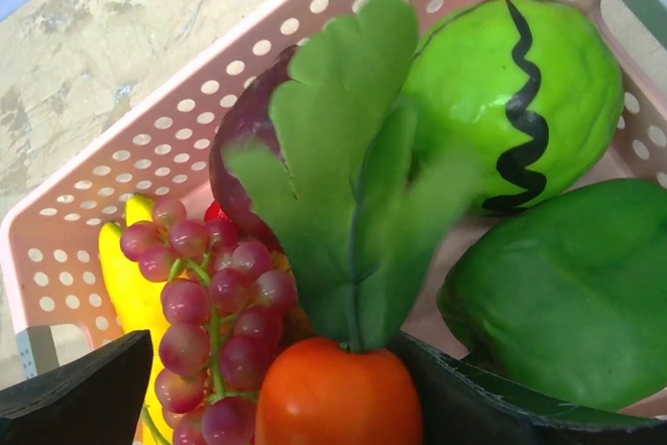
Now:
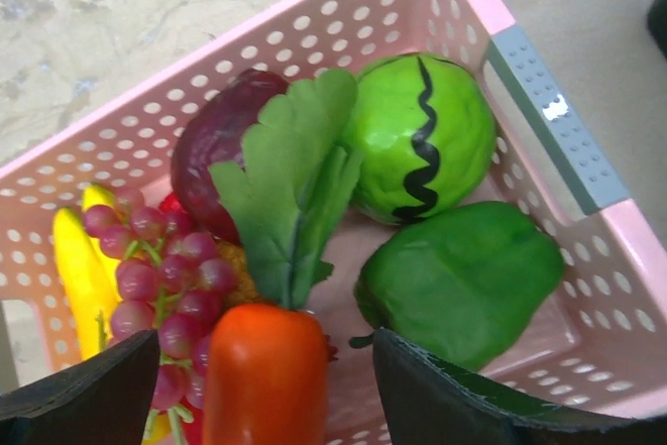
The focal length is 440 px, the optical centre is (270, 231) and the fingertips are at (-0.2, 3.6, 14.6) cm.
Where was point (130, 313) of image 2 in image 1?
[182, 336]
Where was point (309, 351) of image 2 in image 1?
[390, 405]
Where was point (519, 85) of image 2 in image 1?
[666, 12]
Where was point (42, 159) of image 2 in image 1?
[78, 174]
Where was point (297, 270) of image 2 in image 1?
[363, 292]
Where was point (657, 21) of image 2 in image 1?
out of view
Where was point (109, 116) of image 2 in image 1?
[140, 119]
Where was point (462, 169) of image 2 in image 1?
[579, 140]
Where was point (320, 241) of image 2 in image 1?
[393, 247]
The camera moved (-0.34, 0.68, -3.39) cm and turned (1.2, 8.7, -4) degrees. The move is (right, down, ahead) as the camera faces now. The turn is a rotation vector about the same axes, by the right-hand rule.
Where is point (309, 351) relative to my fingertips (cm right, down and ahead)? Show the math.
Match in image 1: (390, 405)
Lens distortion: small
With the camera's turn undone = (390, 405) rotated by (-1.2, -8.7, 4) degrees = (309, 416)
Shift in y = 416 − 351 = 65 px
Pixels from centre = 416 − 231 = 185 px
Depth = (focal length × move down − pixels from centre × move ahead) / shift = (440 × 0.68 − 185 × (-3.39)) / 65 = (299.2 − (-627.15)) / 65 = 926.35 / 65 = 14.3 cm
Right of the camera = (x − centre x) × depth / focal length = (309 − 270) × 14.3 / 440 = 1.3 cm
Down from the camera = (y − centre y) × depth / focal length = (351 − 231) × 14.3 / 440 = 3.9 cm
From the fingertips = (right, down, depth) − fingertips = (1.3, 3.9, 14.3) − (-0.2, 3.6, 14.6) = (1.5, 0.3, -0.3) cm
Between the fingers? yes
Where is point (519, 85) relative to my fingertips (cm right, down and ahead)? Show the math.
Match in image 1: (666, 12)
Lens distortion: small
With the camera's turn undone = (666, 12) rotated by (-1.2, -8.7, 4) degrees = (568, 70)
Shift in x = 568 − 519 = 49 px
Pixels from centre = 568 − 270 = 298 px
Depth = (focal length × move right − pixels from centre × move ahead) / shift = (440 × (-0.34) − 298 × (-3.39)) / 49 = (-149.6 − (-1010.22)) / 49 = 860.62 / 49 = 17.6 cm
Right of the camera ≈ 10.1 cm
Down from the camera ≈ -5.9 cm
From the fingertips = (right, down, depth) − fingertips = (10.1, -5.9, 17.6) − (-0.2, 3.6, 14.6) = (10.3, -9.5, 3.0) cm
Between the fingers? no
